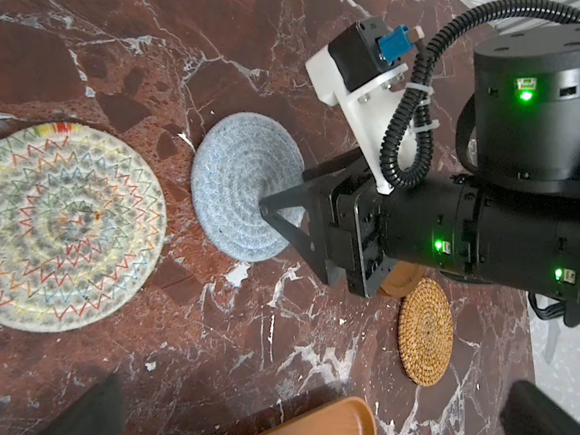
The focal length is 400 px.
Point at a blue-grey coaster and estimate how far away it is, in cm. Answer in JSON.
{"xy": [249, 162], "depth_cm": 30.3}
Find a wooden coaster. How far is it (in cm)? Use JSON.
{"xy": [425, 310], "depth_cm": 44.6}
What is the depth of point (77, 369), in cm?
21.7
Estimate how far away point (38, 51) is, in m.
0.22
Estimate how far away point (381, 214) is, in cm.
24.3
